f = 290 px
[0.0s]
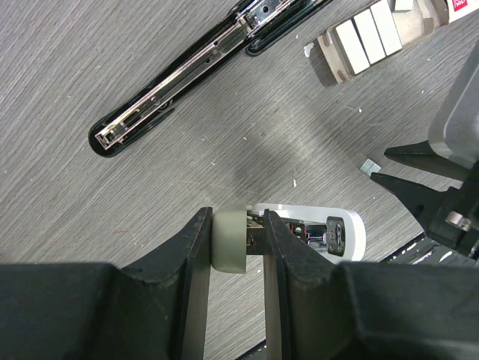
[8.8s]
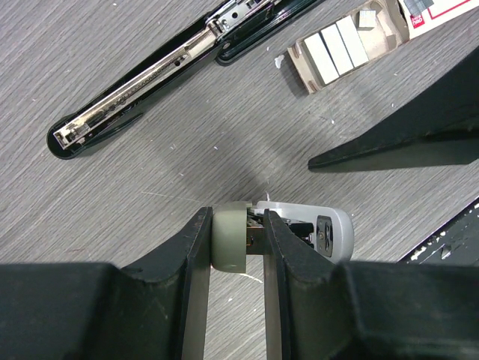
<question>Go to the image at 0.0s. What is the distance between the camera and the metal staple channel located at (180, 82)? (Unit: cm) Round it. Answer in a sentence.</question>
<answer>From the lens, the metal staple channel located at (180, 82) is about 21 centimeters away.</answer>
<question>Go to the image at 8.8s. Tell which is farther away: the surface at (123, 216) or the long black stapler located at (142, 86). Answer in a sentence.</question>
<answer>Comparing the surface at (123, 216) with the long black stapler located at (142, 86), the object at greater depth is the surface at (123, 216).</answer>
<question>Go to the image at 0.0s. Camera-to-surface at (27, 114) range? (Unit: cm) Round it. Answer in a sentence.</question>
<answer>The estimated depth of the surface at (27, 114) from the camera is 24 centimeters.</answer>
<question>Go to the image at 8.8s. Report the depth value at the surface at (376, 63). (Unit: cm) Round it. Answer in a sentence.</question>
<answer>The z-distance from the camera to the surface at (376, 63) is 23 centimeters.</answer>
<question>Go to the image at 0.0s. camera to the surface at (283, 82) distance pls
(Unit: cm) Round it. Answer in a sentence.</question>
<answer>The camera sees the surface at (283, 82) at a depth of 23 centimeters.</answer>
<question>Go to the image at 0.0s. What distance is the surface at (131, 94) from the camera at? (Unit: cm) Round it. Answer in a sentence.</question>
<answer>The range from the camera to the surface at (131, 94) is 23 centimeters.</answer>
